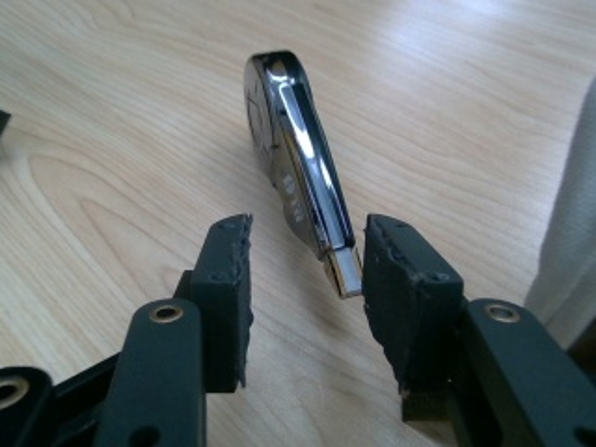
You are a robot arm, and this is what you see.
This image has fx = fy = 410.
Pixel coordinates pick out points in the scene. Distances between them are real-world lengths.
> How far is the point at <107, 272> away from the point at <572, 202>?
~5.3in
> Is the point at <168, 142> farther from the camera than the point at <17, 352>, or is it the other way around?
the point at <168, 142>
> Can you measure the point at <168, 142> to the point at <54, 207>?
~2.2in
> the depth at the point at <365, 97>?
~8.7in
